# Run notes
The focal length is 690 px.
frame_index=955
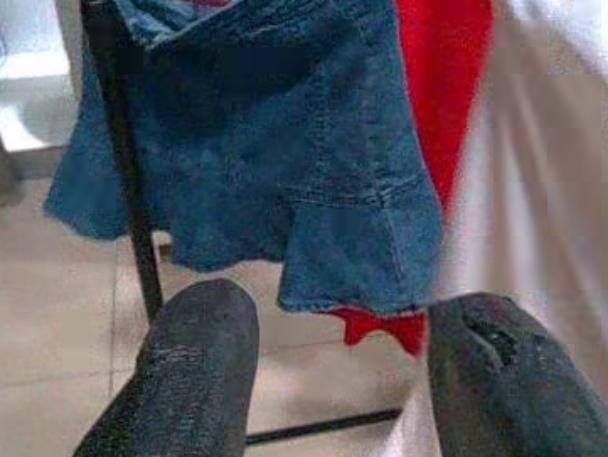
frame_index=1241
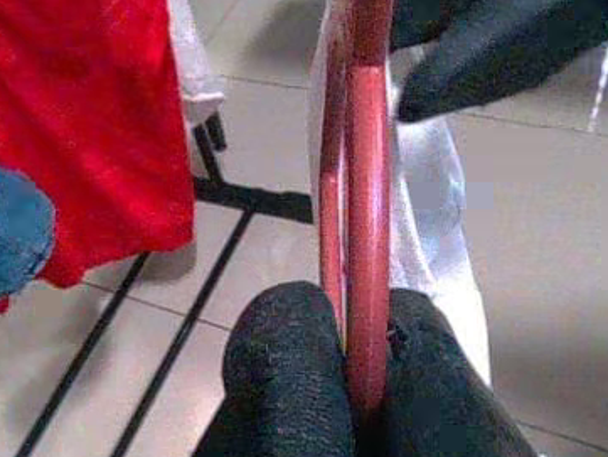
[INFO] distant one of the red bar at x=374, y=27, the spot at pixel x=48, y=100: spot at pixel x=48, y=100
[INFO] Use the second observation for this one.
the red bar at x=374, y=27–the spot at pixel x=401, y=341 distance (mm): 34
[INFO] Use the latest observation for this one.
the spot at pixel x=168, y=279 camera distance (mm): 1095
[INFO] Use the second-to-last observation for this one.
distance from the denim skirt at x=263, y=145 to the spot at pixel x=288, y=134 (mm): 34
